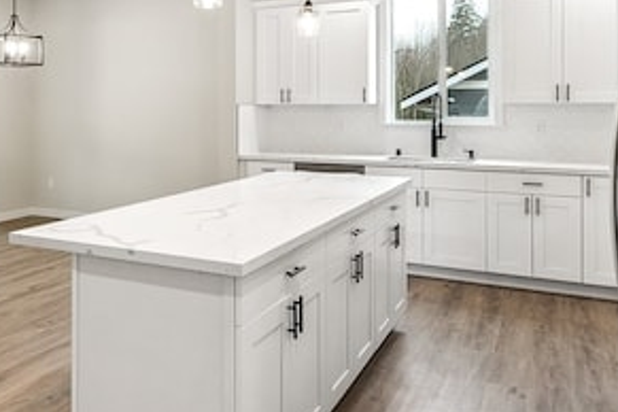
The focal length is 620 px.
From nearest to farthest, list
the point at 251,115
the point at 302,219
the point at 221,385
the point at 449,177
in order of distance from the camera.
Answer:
the point at 221,385, the point at 302,219, the point at 449,177, the point at 251,115

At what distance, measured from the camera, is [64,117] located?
7069 mm

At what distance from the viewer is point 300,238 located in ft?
7.17

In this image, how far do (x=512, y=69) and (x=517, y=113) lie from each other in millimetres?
468

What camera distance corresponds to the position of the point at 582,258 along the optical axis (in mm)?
4846

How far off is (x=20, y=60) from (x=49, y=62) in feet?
6.26

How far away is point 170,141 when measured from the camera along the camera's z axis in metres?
6.52

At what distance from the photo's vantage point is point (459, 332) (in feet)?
13.4

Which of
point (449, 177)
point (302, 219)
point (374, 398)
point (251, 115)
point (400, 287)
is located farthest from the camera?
point (251, 115)

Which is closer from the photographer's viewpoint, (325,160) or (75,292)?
(75,292)

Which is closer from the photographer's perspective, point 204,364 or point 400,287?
point 204,364

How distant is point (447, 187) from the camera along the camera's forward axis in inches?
201

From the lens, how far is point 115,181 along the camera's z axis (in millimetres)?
6864

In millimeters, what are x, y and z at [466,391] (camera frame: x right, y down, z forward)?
(705, 843, 3262)

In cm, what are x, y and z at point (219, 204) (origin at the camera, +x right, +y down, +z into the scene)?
(-41, -1, 283)

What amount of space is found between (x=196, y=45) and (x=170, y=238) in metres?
4.58

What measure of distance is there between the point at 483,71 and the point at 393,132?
3.09 feet

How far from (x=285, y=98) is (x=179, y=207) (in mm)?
3346

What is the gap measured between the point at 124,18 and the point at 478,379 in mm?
5162

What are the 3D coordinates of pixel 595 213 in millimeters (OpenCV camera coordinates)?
(1961, 7, 4802)

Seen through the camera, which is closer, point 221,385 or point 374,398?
point 221,385

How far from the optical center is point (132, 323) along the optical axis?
6.55 feet

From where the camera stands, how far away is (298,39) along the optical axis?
5.78m
